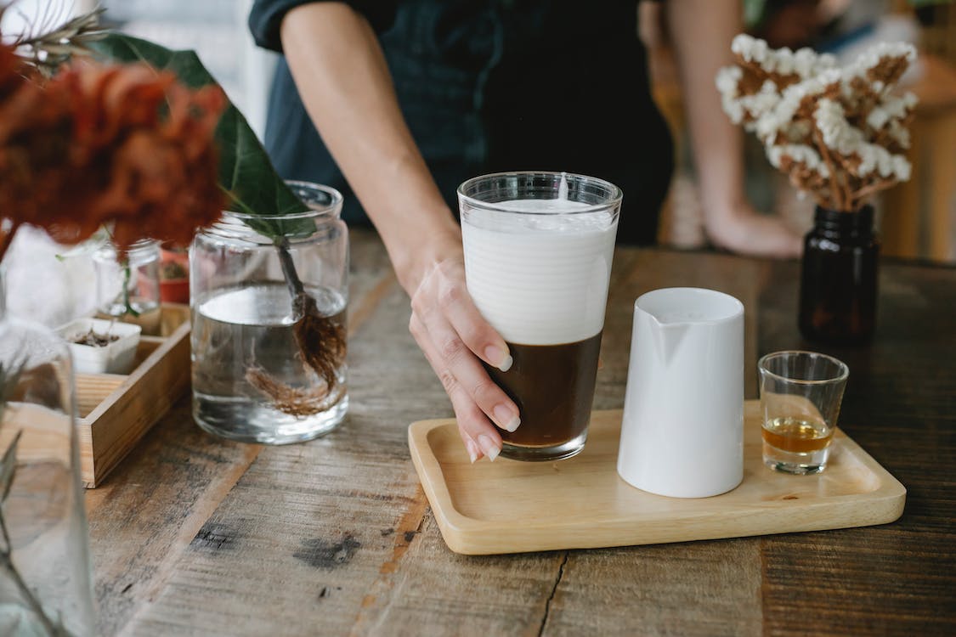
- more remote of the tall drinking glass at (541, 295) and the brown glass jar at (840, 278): the brown glass jar
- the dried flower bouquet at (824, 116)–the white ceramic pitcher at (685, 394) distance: 25.8 cm
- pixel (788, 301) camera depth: 107.8 cm
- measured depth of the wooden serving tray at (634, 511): 73.5 cm
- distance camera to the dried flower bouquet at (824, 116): 90.5 cm
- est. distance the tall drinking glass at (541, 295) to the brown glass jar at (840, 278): 32.3 cm
